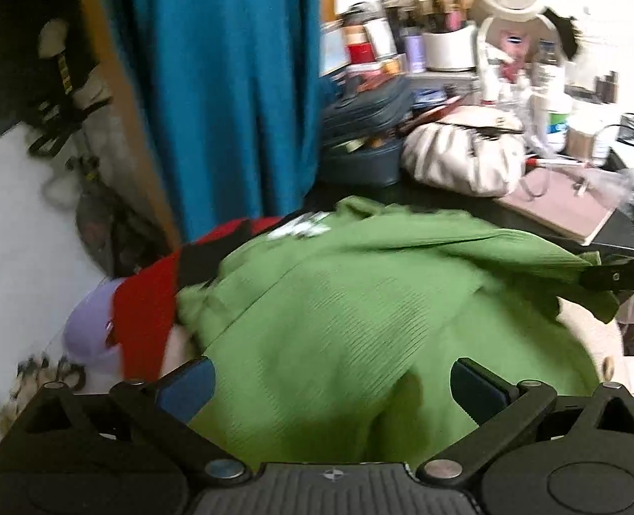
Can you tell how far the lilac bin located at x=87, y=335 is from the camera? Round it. 135cm.
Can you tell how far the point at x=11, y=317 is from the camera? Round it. 128cm.
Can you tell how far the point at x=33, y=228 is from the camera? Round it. 134cm.
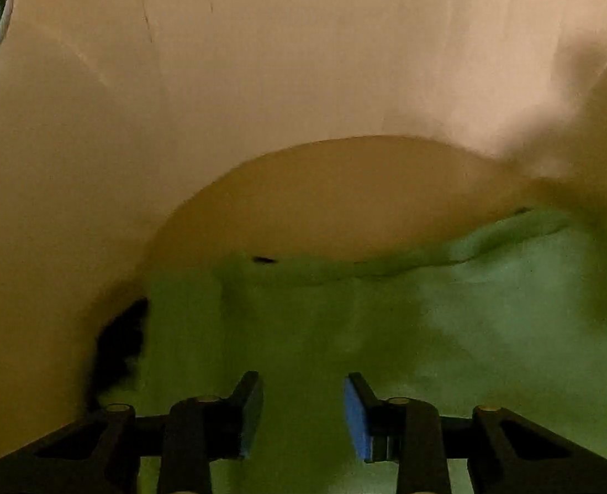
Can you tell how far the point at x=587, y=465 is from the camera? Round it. 6cm.
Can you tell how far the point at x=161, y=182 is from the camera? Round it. 32cm.
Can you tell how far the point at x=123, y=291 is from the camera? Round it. 27cm.
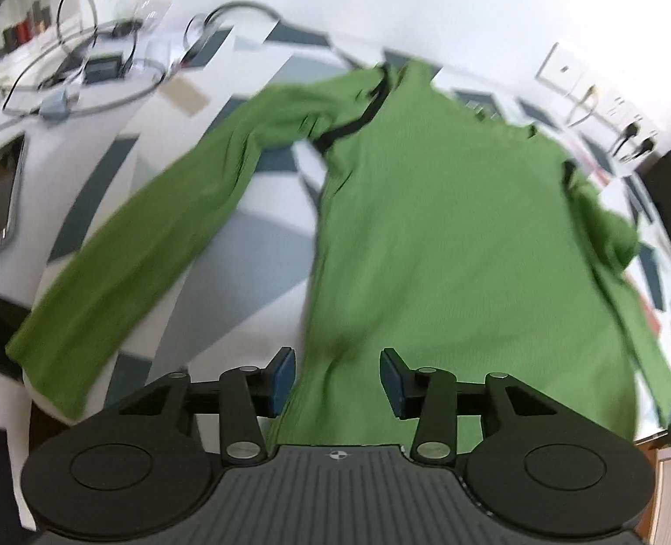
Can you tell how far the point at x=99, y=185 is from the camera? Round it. 23cm.
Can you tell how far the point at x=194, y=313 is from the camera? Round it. 21cm.
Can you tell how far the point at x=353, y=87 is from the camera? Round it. 33cm.
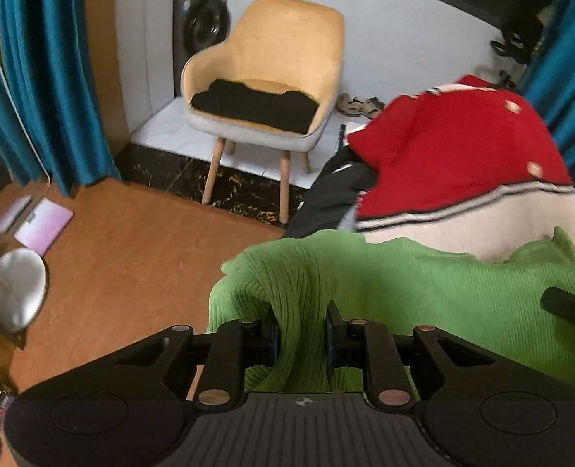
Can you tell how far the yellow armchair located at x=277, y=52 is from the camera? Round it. 113cm.
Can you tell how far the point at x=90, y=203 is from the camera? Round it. 118cm.
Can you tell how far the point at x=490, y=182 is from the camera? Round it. 37cm.
